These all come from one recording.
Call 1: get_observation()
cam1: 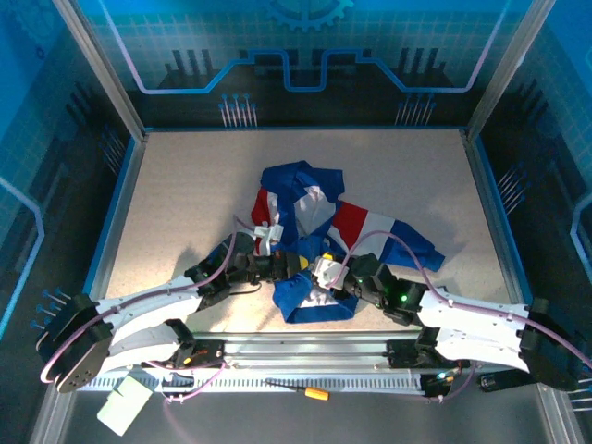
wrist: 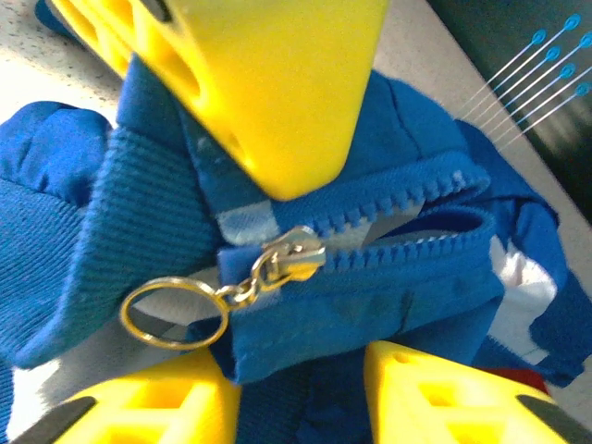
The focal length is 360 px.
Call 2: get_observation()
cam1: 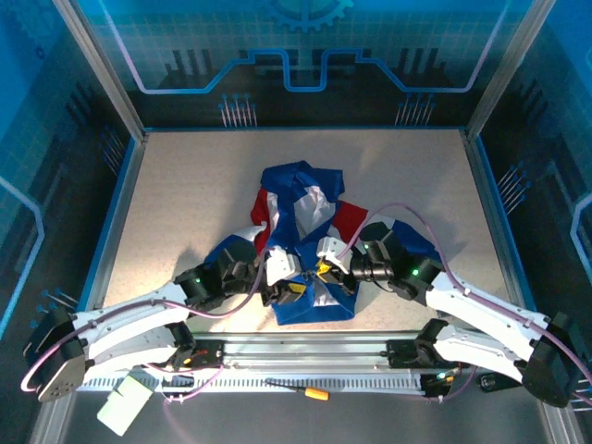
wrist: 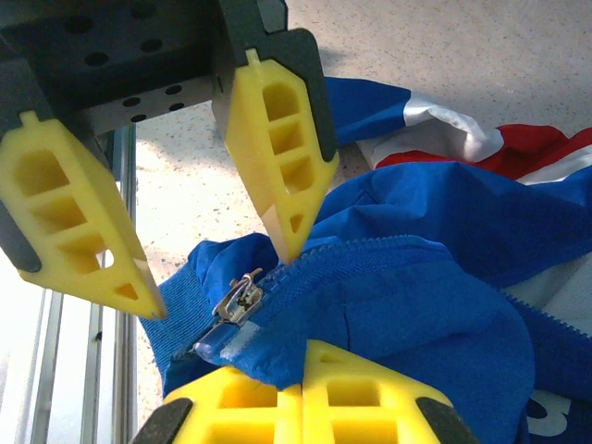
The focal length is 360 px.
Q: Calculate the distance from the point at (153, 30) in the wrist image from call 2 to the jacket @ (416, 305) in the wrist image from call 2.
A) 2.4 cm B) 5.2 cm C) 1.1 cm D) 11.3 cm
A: D
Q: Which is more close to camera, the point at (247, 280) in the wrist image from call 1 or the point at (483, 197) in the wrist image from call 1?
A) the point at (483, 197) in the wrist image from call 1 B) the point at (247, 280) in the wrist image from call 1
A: B
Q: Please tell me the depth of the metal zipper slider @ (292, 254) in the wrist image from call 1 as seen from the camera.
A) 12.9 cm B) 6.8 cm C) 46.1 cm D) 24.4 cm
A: B
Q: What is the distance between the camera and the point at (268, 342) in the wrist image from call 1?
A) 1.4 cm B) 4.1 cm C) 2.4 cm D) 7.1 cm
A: D
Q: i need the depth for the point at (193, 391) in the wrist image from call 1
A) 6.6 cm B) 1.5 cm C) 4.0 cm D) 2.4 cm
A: A
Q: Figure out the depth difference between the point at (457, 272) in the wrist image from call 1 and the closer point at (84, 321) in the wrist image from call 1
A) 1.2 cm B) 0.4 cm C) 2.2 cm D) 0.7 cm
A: C
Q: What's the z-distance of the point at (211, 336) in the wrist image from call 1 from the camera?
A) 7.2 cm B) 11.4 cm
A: A
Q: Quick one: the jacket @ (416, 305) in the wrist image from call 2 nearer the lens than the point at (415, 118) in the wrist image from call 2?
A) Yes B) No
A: A
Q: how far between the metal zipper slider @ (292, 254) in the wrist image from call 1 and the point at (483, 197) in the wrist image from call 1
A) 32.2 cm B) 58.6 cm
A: A
